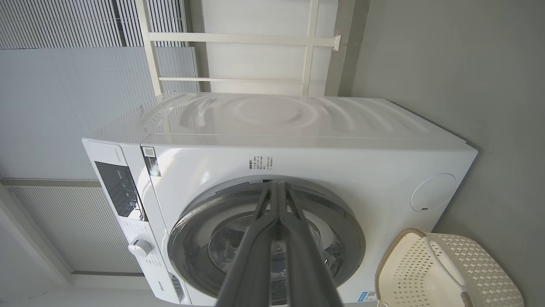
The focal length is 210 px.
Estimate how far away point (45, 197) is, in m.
1.326
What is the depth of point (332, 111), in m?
0.536
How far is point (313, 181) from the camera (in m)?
0.402
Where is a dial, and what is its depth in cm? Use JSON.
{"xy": [140, 247], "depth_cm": 48.2}
